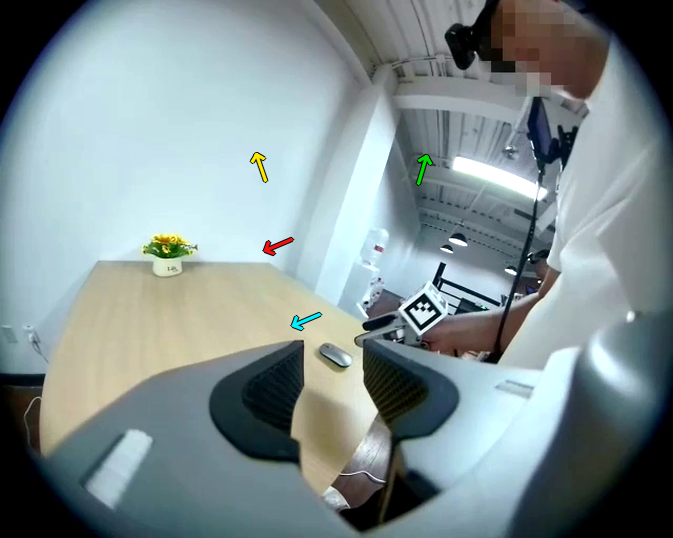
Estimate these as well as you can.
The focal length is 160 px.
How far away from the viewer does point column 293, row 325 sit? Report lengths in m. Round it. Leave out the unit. 0.54
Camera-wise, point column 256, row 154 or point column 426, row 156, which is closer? point column 256, row 154
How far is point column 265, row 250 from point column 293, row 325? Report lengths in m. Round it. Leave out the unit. 0.69
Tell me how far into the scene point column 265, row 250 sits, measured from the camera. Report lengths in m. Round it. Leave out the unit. 1.04
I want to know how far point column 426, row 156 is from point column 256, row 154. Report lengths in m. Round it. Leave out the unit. 2.93
